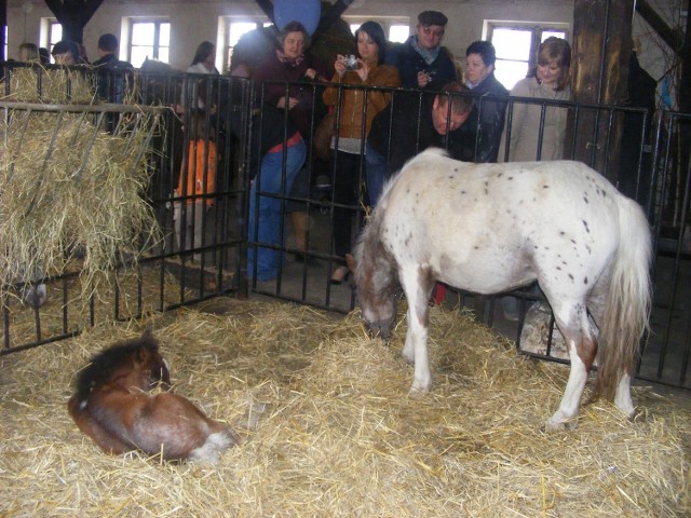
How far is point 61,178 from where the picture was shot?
3.84 m

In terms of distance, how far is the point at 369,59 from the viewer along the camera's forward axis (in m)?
6.27

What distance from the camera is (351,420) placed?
12.3 feet

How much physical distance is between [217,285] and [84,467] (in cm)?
289

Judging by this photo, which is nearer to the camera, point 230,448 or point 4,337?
point 230,448

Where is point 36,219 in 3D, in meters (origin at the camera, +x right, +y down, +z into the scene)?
(-1.64, -0.21, 3.85)

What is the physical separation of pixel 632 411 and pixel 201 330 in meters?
2.83

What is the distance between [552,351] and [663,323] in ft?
6.36

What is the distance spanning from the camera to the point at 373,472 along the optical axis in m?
3.24

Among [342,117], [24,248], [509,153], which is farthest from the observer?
[342,117]

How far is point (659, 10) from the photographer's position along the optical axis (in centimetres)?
1132

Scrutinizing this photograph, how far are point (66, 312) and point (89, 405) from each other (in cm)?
138

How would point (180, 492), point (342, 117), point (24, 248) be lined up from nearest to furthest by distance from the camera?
1. point (180, 492)
2. point (24, 248)
3. point (342, 117)

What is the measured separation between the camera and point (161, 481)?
10.0 feet

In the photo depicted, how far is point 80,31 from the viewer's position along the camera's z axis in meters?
13.4

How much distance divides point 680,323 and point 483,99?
2.98 metres

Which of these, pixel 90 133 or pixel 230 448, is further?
pixel 90 133

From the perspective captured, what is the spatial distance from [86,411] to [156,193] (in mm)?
3494

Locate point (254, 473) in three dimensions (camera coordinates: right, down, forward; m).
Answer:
(-0.40, 0.94, 3.19)

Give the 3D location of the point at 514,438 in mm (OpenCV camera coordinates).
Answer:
(858, 912, 3691)

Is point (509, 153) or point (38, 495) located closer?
point (38, 495)

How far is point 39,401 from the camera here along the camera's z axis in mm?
3920

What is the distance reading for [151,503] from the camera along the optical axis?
9.79ft
